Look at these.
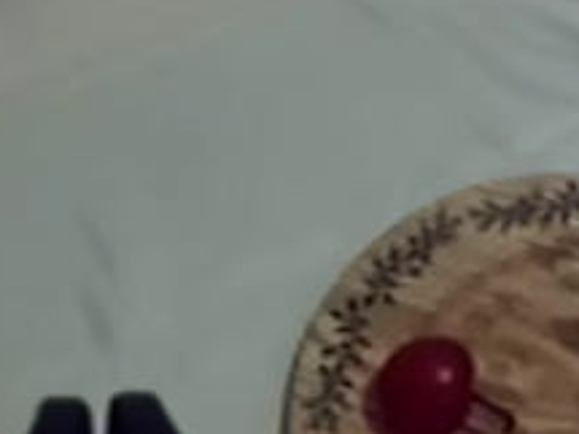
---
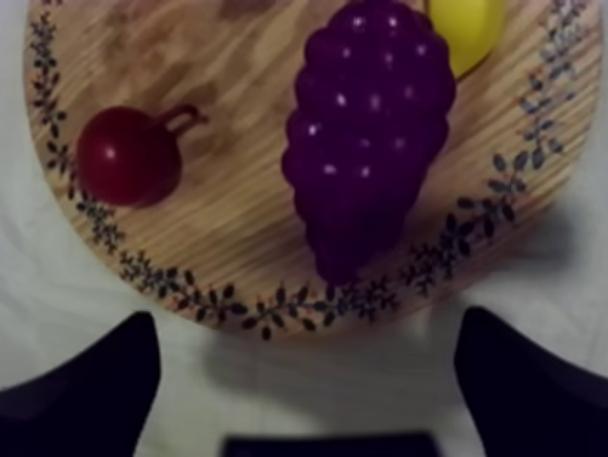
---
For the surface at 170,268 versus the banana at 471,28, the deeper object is the surface at 170,268.
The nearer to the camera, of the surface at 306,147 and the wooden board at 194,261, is the surface at 306,147.
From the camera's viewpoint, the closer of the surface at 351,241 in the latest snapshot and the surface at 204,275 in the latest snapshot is the surface at 351,241 in the latest snapshot.
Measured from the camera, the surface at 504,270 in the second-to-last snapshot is 590mm away.
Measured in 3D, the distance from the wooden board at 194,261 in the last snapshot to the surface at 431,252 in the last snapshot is 124mm.
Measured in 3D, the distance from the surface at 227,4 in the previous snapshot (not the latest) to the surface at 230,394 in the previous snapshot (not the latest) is 312mm.
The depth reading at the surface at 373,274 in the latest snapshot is 223mm.
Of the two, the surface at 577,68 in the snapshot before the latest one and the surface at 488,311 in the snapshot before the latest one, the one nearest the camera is the surface at 488,311 in the snapshot before the latest one.
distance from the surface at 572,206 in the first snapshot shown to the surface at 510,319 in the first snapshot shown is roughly 90mm
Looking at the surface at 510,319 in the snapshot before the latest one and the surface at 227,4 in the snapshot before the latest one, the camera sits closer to the surface at 510,319 in the snapshot before the latest one.
